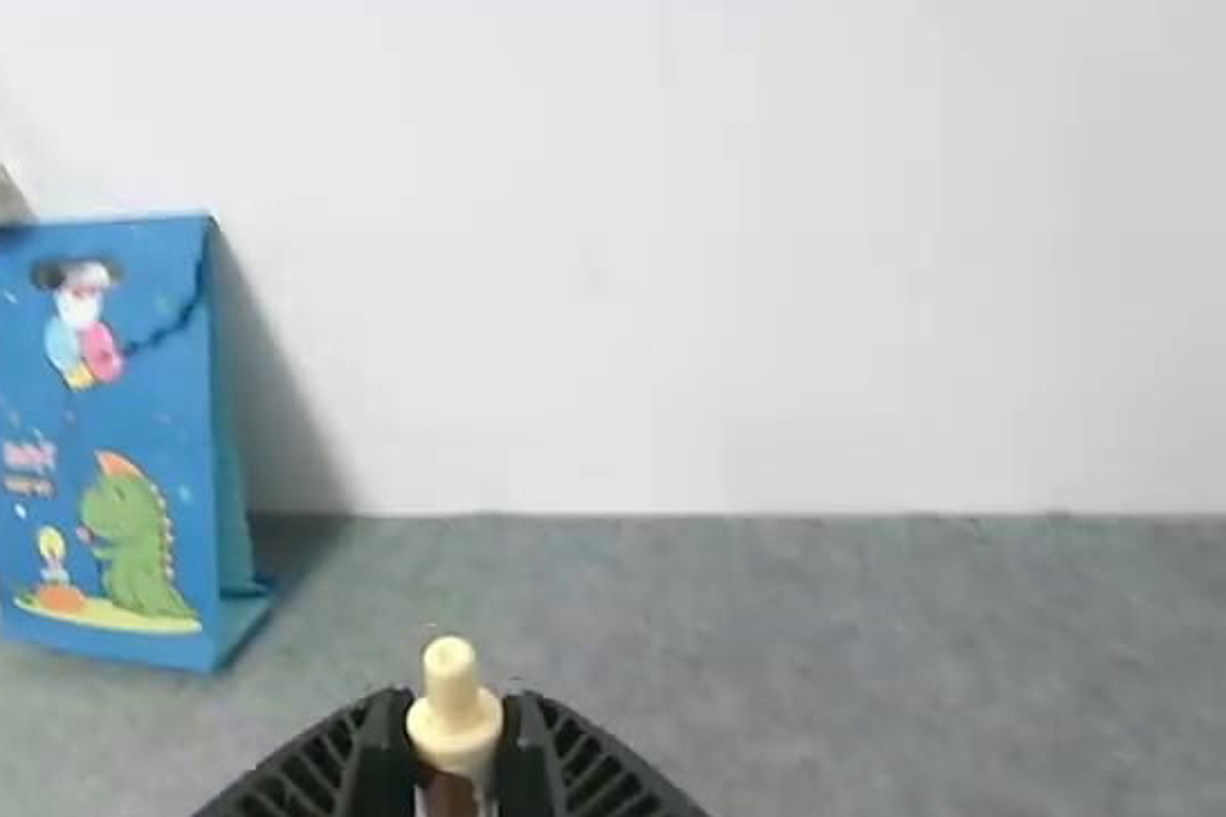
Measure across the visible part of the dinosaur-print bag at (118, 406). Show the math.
Actual size ≈ 27.0 cm
Opposite edges: (103, 222), (140, 662)
Size in the image = √((140 - 103)² + (662 - 222)²) = 442 px
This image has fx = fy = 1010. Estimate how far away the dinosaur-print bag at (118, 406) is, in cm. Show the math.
Depth = focal length × actual size / size in the image = 1010 × 27.0 / 442 = 61.7 cm
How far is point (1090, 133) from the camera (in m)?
0.401
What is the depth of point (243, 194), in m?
0.568
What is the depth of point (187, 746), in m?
0.580
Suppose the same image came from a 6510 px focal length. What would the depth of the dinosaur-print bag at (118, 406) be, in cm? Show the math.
Depth = focal length × actual size / size in the image = 6510 × 27.0 / 442 = 397.7 cm
